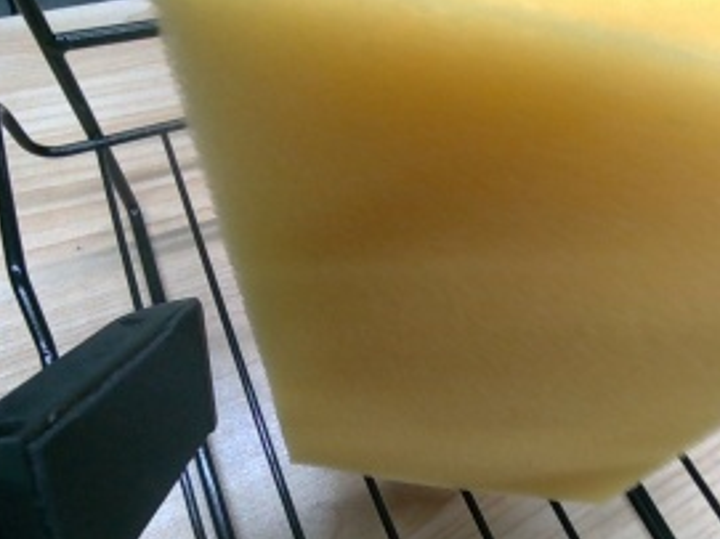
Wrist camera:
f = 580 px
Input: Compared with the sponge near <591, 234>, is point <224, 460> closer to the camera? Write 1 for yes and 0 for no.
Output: 0
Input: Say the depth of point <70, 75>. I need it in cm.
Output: The depth is 15.8 cm.
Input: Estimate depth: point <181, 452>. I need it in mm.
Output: Roughly 83 mm from the viewpoint.
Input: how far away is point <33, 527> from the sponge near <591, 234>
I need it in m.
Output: ~0.061 m
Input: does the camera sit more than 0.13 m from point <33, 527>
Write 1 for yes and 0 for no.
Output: 0
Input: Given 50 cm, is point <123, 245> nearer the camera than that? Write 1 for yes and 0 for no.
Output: 1
